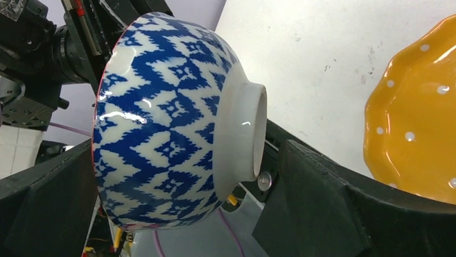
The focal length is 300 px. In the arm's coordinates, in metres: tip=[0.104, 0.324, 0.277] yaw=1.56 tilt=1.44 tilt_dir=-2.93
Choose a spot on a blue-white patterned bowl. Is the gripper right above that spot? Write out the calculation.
Blue-white patterned bowl: pixel (180, 121)
Where the gripper would land: (421, 184)
Offset right in the image ~ 0.029 m (measured parallel to the ground, though from here the point appears left of the landing spot)
Offset up in the image ~ -0.003 m
Image right, in the arm's axes = (cos(yaw), sin(yaw)) = (cos(1.56), sin(1.56)) = (0.011, 1.000)
Image up, in the arm's axes = (-sin(yaw), cos(yaw)) = (-1.000, 0.011)
Move = offset right * image right + offset up * image up = 0.029 * (0.011, 1.000) + (-0.003) * (-1.000, 0.011) = (0.003, 0.029) m
New position = tip + move = (0.104, 0.324) + (0.003, 0.029) = (0.107, 0.353) m
Length of the move = sqrt(0.003**2 + 0.029**2) = 0.029 m
Lined up (within 0.02 m)? 0.029 >= 0.02, so no
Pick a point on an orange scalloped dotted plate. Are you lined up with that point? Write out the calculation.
Orange scalloped dotted plate: pixel (429, 110)
Where the gripper would land: (421, 184)
Offset right in the image ~ 0.025 m
Offset up in the image ~ 0.060 m
Image right, in the arm's axes = (cos(yaw), sin(yaw)) = (cos(1.56), sin(1.56)) = (0.011, 1.000)
Image up, in the arm's axes = (-sin(yaw), cos(yaw)) = (-1.000, 0.011)
Move = offset right * image right + offset up * image up = 0.025 * (0.011, 1.000) + 0.060 * (-1.000, 0.011) = (-0.060, 0.026) m
New position = tip + move = (0.104, 0.324) + (-0.060, 0.026) = (0.044, 0.350) m
Length of the move = sqrt((-0.060)**2 + 0.026**2) = 0.065 m
Lined up (within 0.02 m)? 0.065 >= 0.02, so no
